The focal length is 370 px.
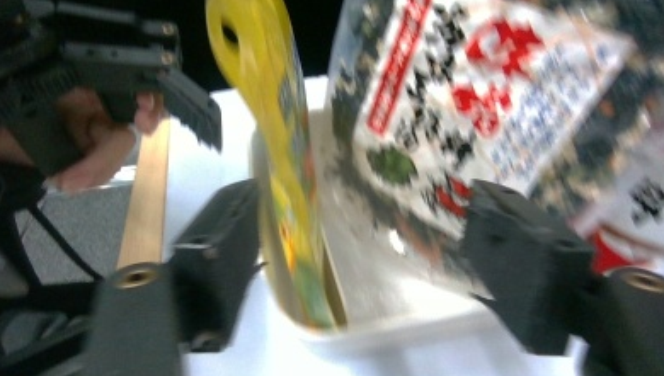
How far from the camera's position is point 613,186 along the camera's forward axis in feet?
0.537

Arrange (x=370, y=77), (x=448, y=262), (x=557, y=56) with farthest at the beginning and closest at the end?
(x=448, y=262), (x=370, y=77), (x=557, y=56)

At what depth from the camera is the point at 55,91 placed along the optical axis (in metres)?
0.167

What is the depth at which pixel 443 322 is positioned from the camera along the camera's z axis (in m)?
0.198

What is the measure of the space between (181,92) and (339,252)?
15.8cm

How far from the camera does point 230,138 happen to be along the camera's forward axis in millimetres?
383

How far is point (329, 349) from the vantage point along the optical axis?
0.670 ft

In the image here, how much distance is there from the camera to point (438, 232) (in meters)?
0.219

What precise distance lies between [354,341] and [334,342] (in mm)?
11

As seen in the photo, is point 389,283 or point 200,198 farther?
point 200,198

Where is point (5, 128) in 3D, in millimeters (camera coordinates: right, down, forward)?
(-172, -31, 191)

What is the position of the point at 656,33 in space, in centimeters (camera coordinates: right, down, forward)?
(11.4, -5.5, 13.2)

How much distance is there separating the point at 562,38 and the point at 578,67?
13 millimetres

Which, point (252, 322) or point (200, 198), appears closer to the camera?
point (252, 322)

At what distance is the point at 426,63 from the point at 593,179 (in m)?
0.092

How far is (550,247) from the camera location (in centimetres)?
6.9

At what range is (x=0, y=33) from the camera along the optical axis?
152 millimetres

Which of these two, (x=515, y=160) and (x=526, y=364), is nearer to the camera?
(x=515, y=160)

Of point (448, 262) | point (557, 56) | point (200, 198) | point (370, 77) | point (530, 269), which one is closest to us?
point (530, 269)

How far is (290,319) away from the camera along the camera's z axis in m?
0.186

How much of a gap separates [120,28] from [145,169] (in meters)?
0.217

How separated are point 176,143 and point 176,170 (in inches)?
1.68

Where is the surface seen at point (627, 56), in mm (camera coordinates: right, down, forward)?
(110, -49, 139)
